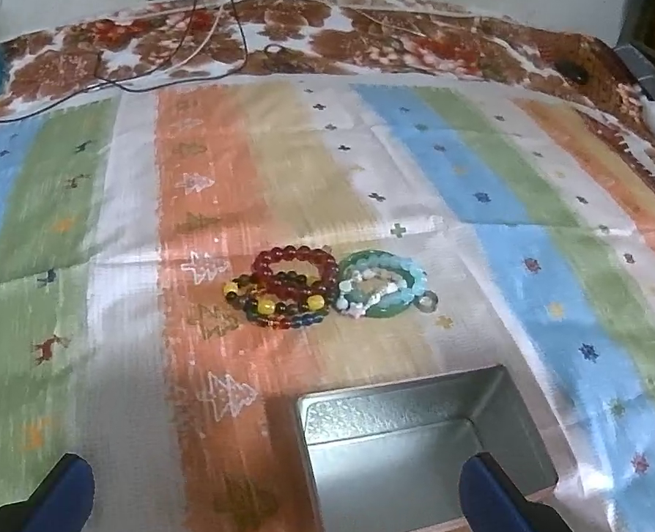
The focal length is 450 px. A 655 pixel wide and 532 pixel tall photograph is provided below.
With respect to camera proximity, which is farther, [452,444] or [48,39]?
[48,39]

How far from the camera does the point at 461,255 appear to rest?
439 mm

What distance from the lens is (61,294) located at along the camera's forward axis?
13.48 inches

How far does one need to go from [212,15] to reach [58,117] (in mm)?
446

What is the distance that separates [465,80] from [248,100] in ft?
1.526

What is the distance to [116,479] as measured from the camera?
23.7 cm

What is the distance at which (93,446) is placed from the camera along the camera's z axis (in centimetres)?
25.1

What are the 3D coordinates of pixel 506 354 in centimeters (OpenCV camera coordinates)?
(15.4, 7.0, 35.8)

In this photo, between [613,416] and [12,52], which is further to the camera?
[12,52]

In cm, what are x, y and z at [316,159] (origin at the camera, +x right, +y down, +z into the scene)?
(-1.1, -12.9, 53.6)

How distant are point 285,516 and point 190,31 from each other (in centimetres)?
88.8

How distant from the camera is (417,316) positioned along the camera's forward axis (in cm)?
38.0

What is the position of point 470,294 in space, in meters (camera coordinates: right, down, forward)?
(0.132, 0.024, 0.402)

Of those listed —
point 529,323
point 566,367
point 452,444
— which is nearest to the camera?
point 452,444

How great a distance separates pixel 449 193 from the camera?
52.1cm

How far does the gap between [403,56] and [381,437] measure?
0.806 meters

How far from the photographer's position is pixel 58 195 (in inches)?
17.46

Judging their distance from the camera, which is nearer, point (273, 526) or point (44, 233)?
point (273, 526)

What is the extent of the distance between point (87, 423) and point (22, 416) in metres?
0.056

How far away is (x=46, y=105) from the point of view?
0.614m

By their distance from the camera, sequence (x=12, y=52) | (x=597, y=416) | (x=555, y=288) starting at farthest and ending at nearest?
(x=12, y=52) → (x=555, y=288) → (x=597, y=416)

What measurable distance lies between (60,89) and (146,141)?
12.22 inches

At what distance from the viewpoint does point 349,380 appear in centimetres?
32.7
